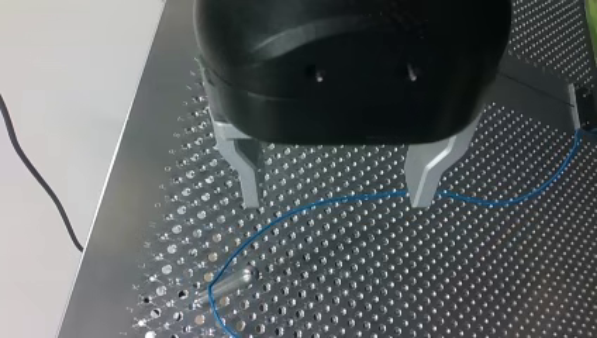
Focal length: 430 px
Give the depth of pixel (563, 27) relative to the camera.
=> 853 mm
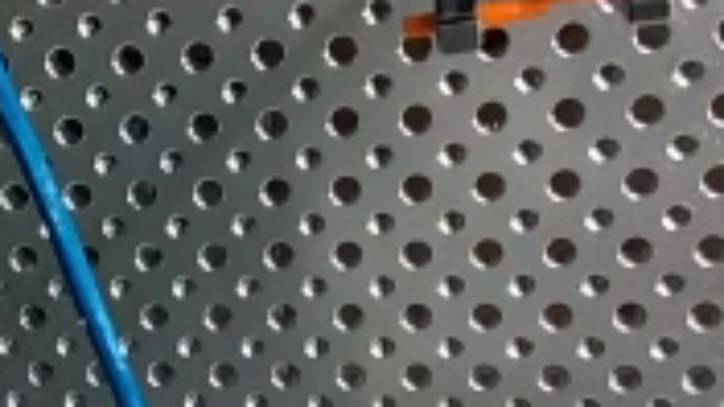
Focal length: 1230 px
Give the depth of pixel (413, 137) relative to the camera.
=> 356 mm
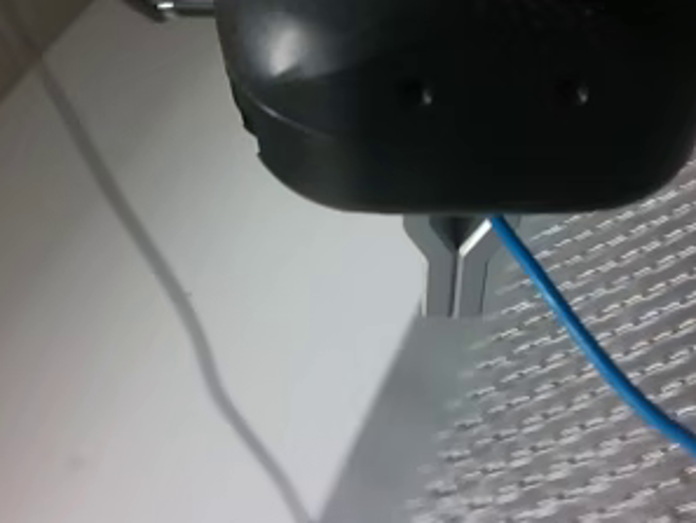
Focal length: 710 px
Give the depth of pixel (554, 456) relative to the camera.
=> 355 mm
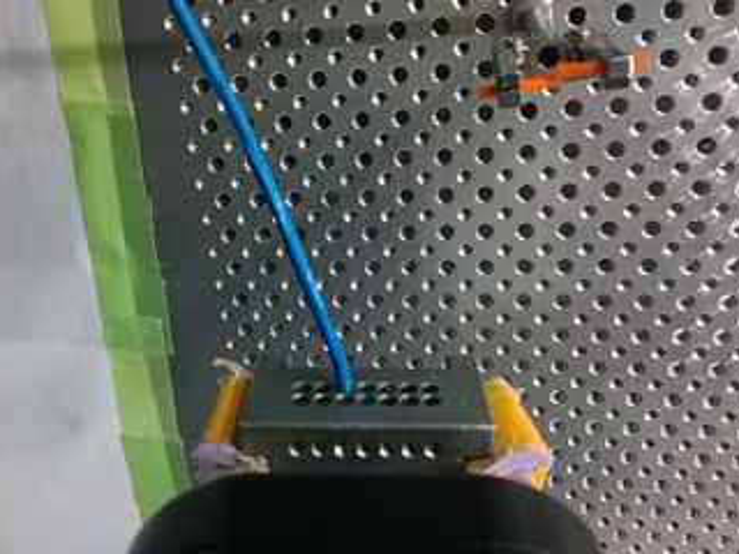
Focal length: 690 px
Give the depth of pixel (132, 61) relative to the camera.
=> 353 mm
